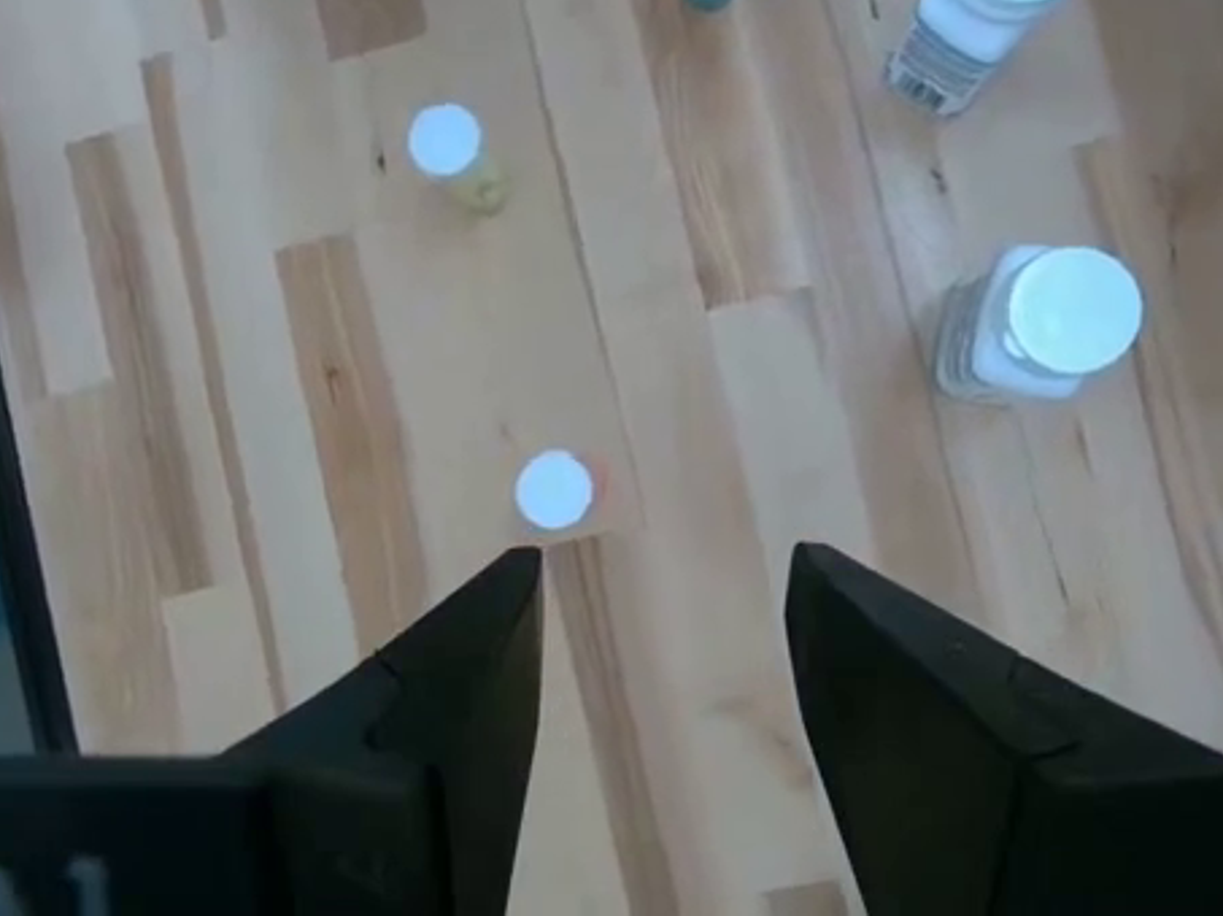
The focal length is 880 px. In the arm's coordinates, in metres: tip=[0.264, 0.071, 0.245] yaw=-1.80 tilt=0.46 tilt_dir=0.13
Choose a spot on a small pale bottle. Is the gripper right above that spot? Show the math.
Small pale bottle: pixel (973, 14)
Going straight down, the gripper lands at: (720, 526)
Gap right in the image ≈ 0.085 m
Gap up in the image ≈ 0.169 m
Image right, in the arm's axes = (cos(yaw), sin(yaw)) = (cos(-1.80), sin(-1.80)) = (-0.227, -0.974)
Image up, in the arm's axes = (-sin(yaw), cos(yaw)) = (0.974, -0.227)
Move = gap right × image right + gap up × image up = 0.085 × (-0.227, -0.974) + 0.169 × (0.974, -0.227) = (0.145, -0.121) m
New position = tip + move = (0.264, 0.071) + (0.145, -0.121) = (0.409, -0.050) m
Length of the move = √(0.145² + (-0.121)²) = 0.189 m
Lined up (within 0.02 m)? 0.189 ≥ 0.02, so no
